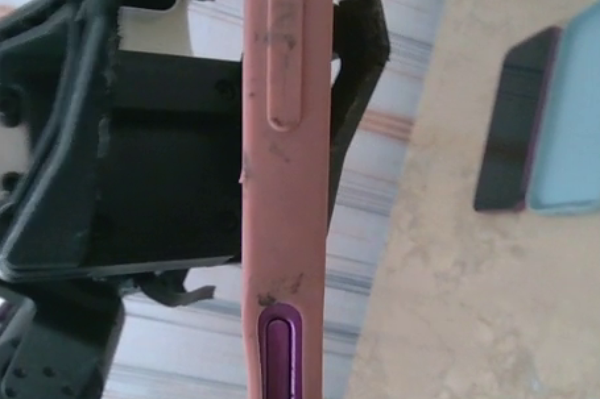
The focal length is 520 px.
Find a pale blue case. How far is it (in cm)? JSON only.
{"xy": [591, 103], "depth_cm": 34.9}
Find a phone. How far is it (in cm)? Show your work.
Position in the image: (526, 65)
Edge pixels: (497, 211), (534, 34)
Apparent span = √((534 − 497)² + (211 − 34)²) = 181 px
Actual span ≈ 14.8 cm
Depth = focal length × actual span ÷ apparent span = 520 × 14.8 ÷ 181 = 42.5 cm
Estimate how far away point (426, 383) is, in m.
0.494
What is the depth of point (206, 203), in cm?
16.8
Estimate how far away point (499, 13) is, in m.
0.505
